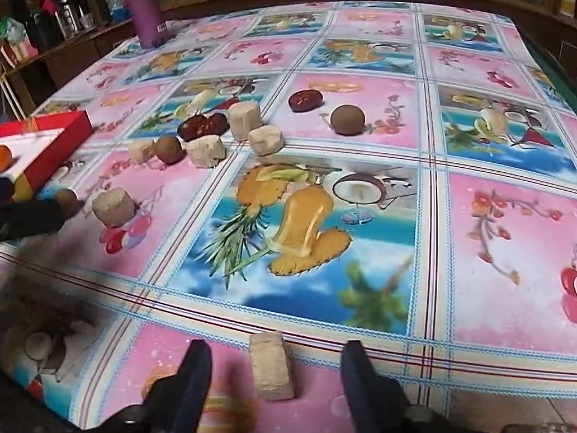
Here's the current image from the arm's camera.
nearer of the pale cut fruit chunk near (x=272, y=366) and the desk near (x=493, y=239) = the pale cut fruit chunk
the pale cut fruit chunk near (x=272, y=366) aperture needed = 0.6 inches
